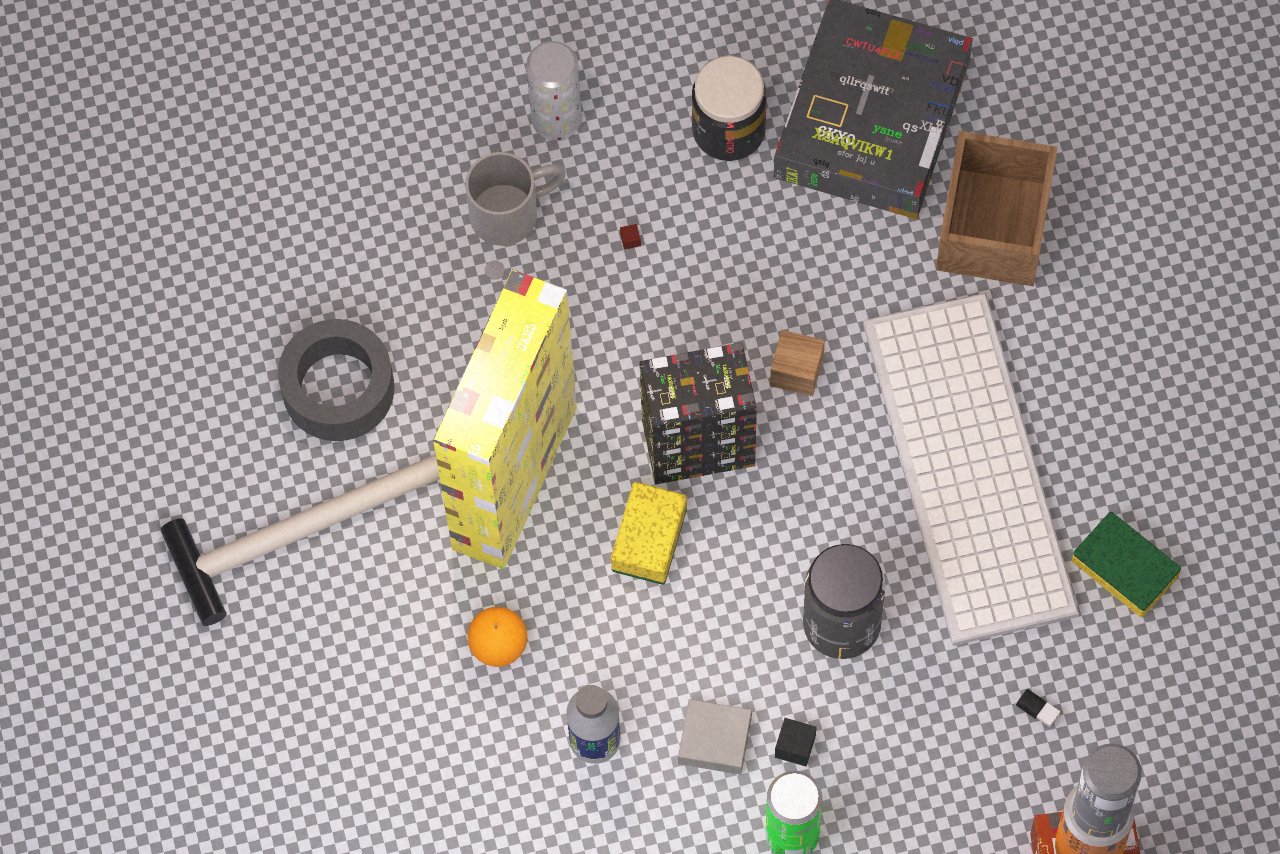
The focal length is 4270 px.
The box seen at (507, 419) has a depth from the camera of 13.2 ft.
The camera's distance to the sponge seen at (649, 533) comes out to 14.0 ft.
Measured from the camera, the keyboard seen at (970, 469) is 14.1 ft away.
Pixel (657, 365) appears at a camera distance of 13.8 ft.
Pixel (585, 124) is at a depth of 14.7 ft.
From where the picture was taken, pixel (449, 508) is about 13.7 ft away.
